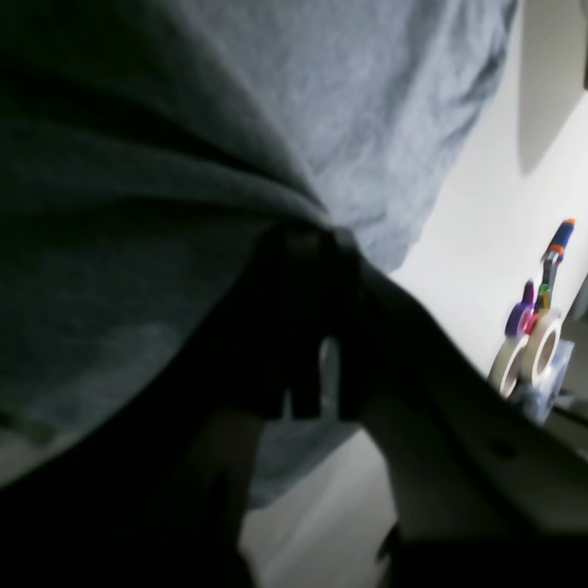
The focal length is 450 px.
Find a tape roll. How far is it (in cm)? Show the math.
Position in the image: (545, 337)
Opposite edges: (527, 381), (554, 311)
Size in pixels = sqrt((554 - 527)^2 + (381 - 311)^2) = 75 px
Actual size: about 12.5 cm
Distance = focal length * actual size / size in pixels = 450 * 12.5 / 75 = 75.0 cm
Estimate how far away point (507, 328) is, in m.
0.669
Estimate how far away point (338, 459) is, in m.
0.351
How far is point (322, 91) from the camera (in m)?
0.196
